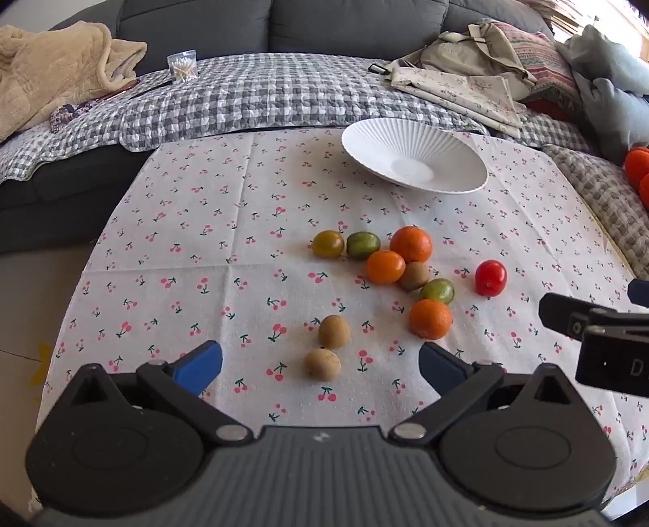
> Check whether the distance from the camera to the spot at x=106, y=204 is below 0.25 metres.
No
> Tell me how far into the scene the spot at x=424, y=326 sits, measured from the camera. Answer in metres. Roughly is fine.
Roughly 0.24 metres
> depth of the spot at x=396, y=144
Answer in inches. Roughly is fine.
Roughly 17 inches
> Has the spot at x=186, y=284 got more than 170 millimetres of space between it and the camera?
Yes
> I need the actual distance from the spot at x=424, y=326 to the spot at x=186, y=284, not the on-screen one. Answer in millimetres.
Roughly 227 millimetres
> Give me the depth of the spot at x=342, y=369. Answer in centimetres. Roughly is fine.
Roughly 23 centimetres
